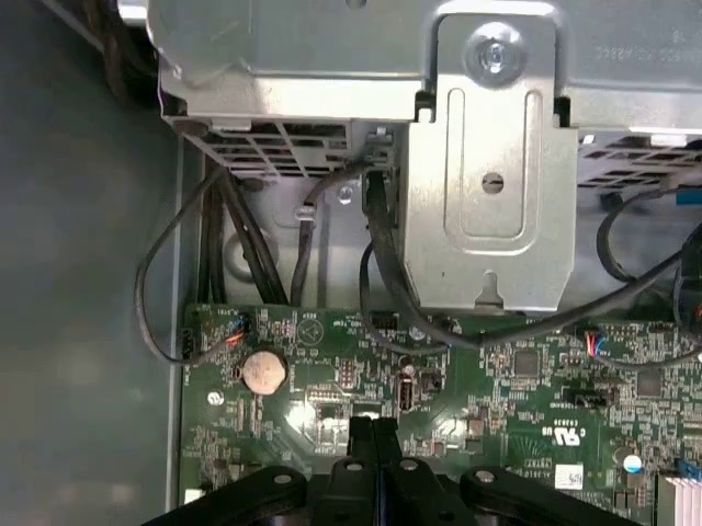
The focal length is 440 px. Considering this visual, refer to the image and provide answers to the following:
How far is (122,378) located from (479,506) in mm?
127

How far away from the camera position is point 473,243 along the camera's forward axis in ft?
0.403

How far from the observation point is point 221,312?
0.206 metres

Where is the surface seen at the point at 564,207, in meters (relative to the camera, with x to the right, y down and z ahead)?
(0.061, -0.017, 0.123)

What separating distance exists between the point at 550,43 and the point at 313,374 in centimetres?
15.9

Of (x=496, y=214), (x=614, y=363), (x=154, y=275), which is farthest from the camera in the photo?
(x=614, y=363)

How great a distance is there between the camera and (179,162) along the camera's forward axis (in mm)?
199

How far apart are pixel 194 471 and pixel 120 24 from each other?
0.187m

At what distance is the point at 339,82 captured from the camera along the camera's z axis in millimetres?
126

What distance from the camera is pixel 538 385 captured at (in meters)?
0.204

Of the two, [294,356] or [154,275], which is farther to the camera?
[294,356]

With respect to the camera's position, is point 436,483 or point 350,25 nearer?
point 436,483

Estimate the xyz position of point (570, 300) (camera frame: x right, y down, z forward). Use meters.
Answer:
(0.111, 0.016, 0.217)

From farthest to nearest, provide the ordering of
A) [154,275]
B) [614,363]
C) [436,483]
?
[614,363] → [154,275] → [436,483]

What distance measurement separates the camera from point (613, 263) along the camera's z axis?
0.621ft

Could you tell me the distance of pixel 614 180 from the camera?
18.9cm

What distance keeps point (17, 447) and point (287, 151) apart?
12.1 centimetres

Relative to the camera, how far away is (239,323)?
18.8 cm

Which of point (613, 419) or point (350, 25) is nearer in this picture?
point (350, 25)

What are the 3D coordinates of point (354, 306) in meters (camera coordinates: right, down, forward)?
(0.003, 0.019, 0.218)

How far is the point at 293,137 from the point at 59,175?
2.74 inches

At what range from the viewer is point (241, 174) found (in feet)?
0.679

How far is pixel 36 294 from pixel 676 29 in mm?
188
